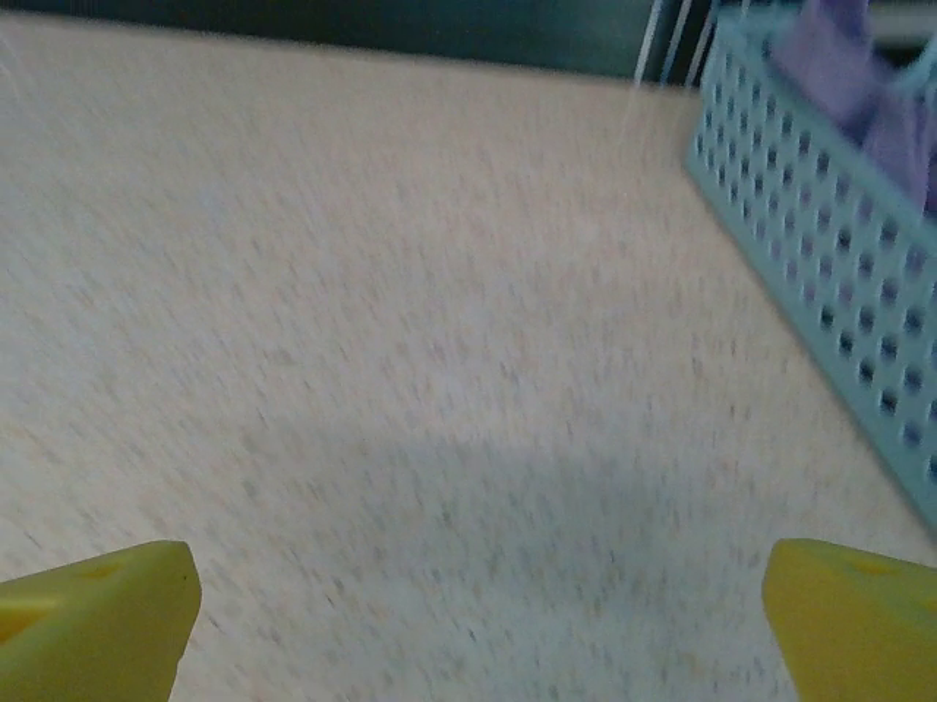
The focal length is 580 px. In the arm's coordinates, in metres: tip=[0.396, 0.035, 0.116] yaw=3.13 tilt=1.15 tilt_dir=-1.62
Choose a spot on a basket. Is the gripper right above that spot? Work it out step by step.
Basket: pixel (841, 249)
Where the gripper would land: (455, 687)
Gap right in the image ≈ 0.155 m
Gap up in the image ≈ 0.151 m
Image right, in the arm's axes = (cos(yaw), sin(yaw)) = (cos(3.13), sin(3.13)) = (-1.000, 0.012)
Image up, in the arm's axes = (-sin(yaw), cos(yaw)) = (-0.012, -1.000)
Move = gap right × image right + gap up × image up = 0.155 × (-1.000, 0.012) + 0.151 × (-0.012, -1.000) = (-0.157, -0.149) m
Target = tip + move = (0.396, 0.035) + (-0.157, -0.149) = (0.239, -0.114) m
Distance to move = √((-0.157)² + (-0.149)²) = 0.216 m
Lined up (within 0.02 m)? 0.216 ≥ 0.02, so no
